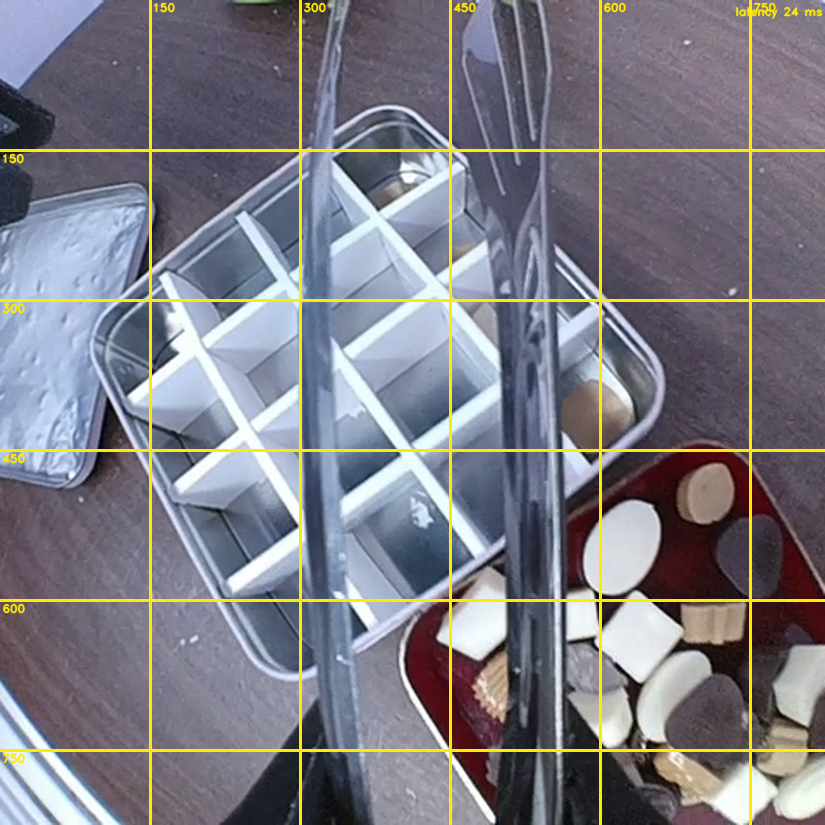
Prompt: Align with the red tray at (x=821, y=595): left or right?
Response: Right.

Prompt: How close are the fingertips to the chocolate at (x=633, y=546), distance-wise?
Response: 14.7 centimetres.

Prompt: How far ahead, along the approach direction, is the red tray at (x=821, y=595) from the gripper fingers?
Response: 8.9 centimetres.

